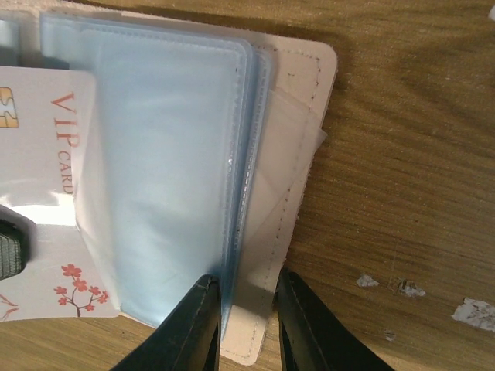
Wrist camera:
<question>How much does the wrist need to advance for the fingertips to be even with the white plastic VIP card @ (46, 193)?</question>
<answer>0.015 metres</answer>
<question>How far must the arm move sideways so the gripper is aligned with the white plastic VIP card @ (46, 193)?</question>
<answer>left by 0.066 metres</answer>
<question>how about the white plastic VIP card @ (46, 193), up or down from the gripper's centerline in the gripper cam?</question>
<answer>up</answer>
